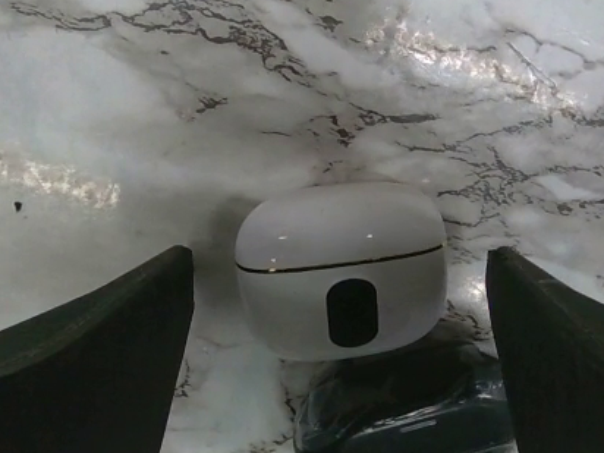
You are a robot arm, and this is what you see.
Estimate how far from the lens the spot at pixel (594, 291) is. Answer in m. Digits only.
0.171
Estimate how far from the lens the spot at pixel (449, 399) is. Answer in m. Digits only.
0.152
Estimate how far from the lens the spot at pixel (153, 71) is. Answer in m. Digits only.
0.142
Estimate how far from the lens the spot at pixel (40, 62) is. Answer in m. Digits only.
0.140
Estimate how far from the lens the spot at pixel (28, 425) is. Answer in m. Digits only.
0.083
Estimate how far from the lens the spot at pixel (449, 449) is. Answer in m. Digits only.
0.156
